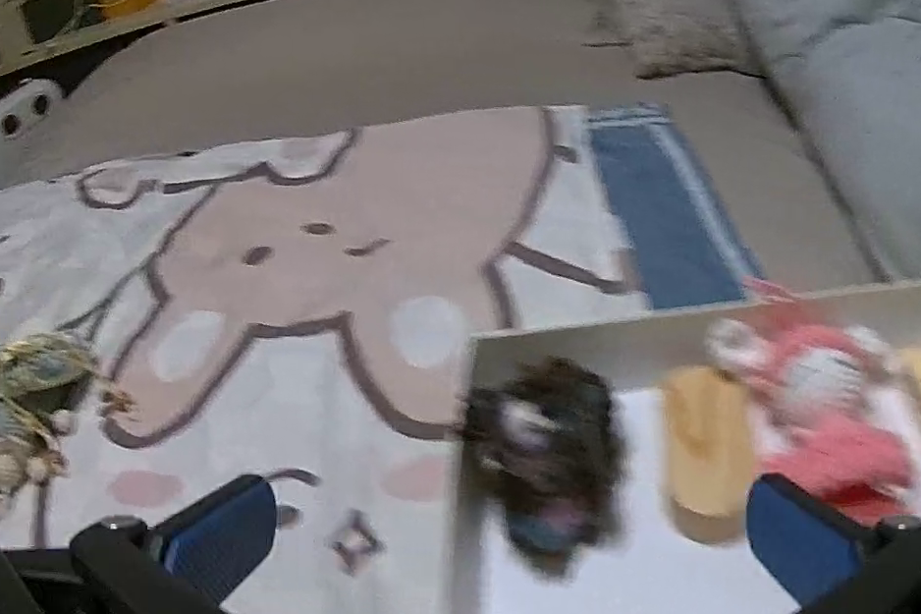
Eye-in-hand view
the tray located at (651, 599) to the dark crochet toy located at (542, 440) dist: 9 centimeters.
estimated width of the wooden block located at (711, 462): 4 centimeters.
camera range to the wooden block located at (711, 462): 32 centimeters.
